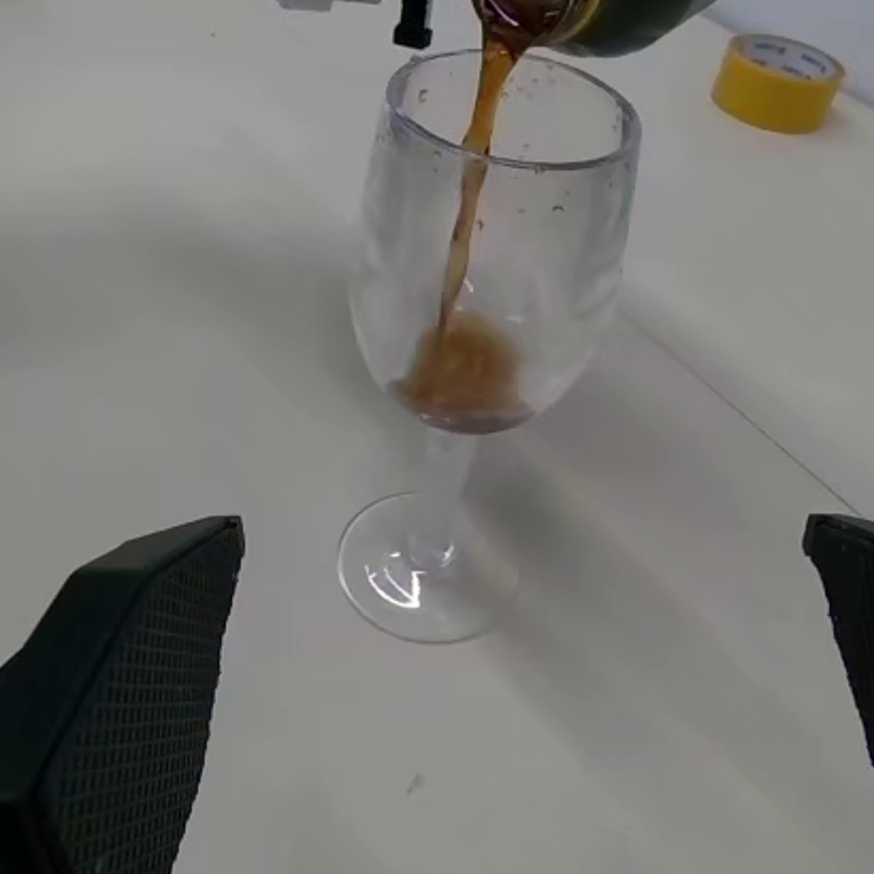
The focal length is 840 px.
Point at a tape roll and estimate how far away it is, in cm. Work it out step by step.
Position in the image: (779, 79)
Endpoints: (722, 66), (833, 103)
Span in pixels = √((833 − 722)² + (103 − 66)²) = 117 px
Physical span ≈ 9.0 cm
Distance from the camera = focal length × physical span ÷ span in pixels = 840 × 9.0 ÷ 117 = 64.6 cm
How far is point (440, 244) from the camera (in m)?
0.191
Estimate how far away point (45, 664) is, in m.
0.066
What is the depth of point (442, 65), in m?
0.199
